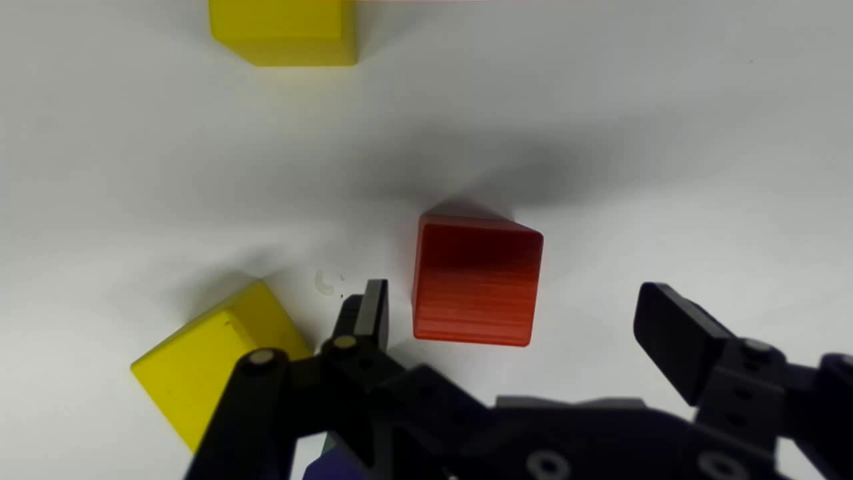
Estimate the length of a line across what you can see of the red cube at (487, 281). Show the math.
True size ≈ 5.1 cm
Opposite edges: (414, 276), (537, 285)
Size in the image = √((537 − 414)² + (285 − 276)²) = 123 px
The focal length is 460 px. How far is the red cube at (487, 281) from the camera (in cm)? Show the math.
Depth = focal length × true size ÷ size in the image = 460 × 5.1 ÷ 123 = 19.1 cm
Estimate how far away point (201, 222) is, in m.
0.229
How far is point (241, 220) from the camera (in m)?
0.230
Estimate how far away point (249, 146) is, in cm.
22.5
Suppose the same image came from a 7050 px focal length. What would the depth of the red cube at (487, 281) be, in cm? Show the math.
Depth = focal length × true size ÷ size in the image = 7050 × 5.1 ÷ 123 = 292.3 cm
